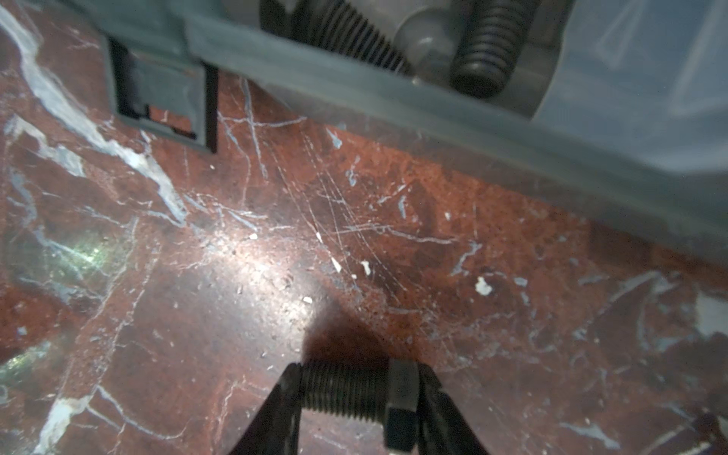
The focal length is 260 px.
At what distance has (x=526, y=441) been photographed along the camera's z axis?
0.10 m

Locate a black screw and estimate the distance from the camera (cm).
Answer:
[342,393], 8.6 cm

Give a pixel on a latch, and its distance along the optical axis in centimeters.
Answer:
[161, 99], 6.3 centimeters

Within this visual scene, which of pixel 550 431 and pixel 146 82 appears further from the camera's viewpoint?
pixel 550 431

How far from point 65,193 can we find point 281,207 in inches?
3.59

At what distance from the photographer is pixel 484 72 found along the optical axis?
66mm

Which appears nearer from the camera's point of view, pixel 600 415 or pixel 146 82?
pixel 146 82

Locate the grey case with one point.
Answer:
(393, 106)

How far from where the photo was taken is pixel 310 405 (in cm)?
8.9

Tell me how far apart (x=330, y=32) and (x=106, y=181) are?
0.10 meters

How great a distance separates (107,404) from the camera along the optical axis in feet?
0.38

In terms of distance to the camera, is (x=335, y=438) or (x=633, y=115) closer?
(x=633, y=115)

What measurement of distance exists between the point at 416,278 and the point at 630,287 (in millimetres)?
72

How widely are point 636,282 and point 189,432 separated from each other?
0.18m

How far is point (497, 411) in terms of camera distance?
97 millimetres

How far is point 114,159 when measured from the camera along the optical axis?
10.0 cm

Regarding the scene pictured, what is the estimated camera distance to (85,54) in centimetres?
9.6

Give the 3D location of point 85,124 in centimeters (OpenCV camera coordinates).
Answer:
(-10.5, -3.8, 10.0)

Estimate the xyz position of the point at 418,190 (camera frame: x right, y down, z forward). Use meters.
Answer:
(0.022, -0.013, 0.090)

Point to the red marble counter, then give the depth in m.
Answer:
[276,256], 0.098 m

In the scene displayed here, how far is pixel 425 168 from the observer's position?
8.9 centimetres
